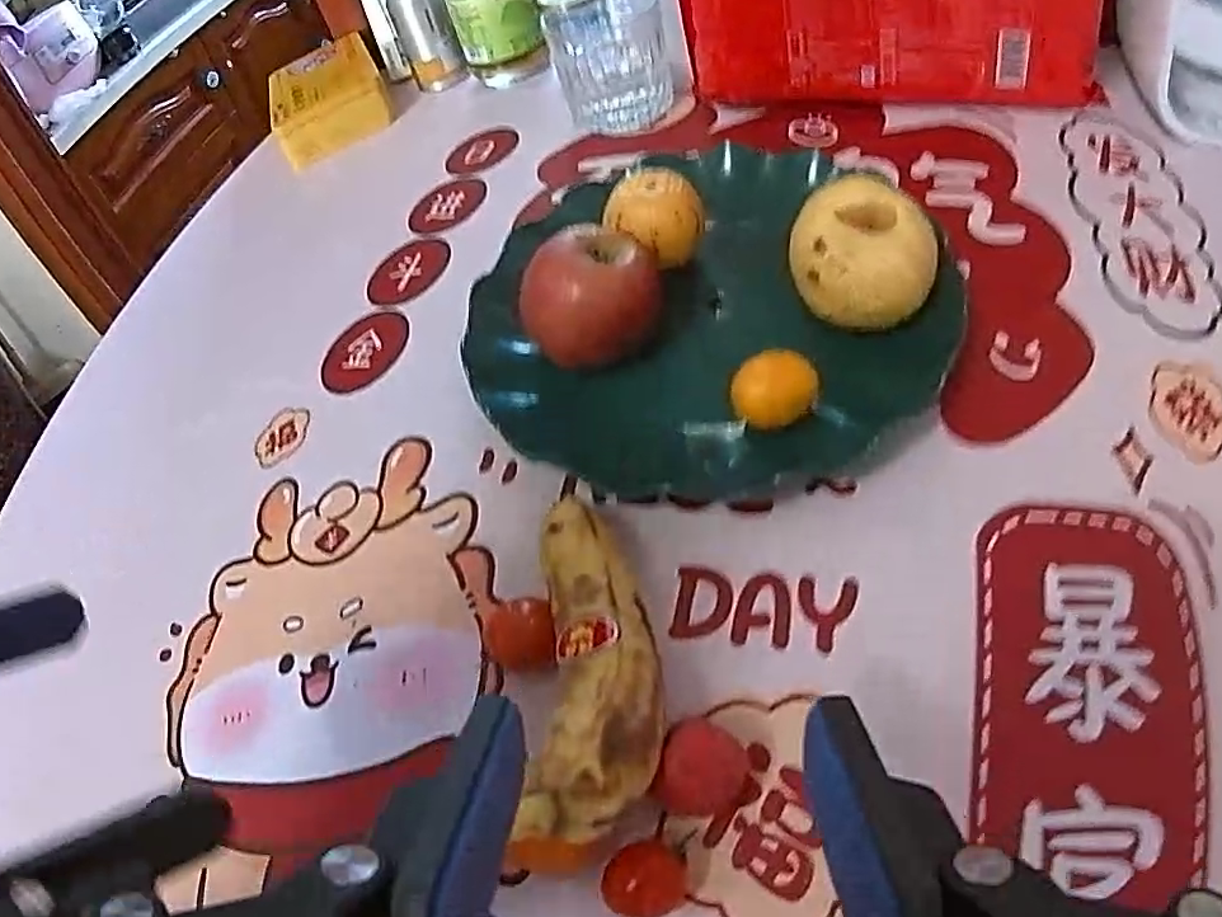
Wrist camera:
Comparing the apple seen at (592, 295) with the tomato seen at (648, 874), which is smaller in real life?

tomato

To get the tomato seen at (648, 874) to the apple, which way does it have to go in the frame: down or up?

up

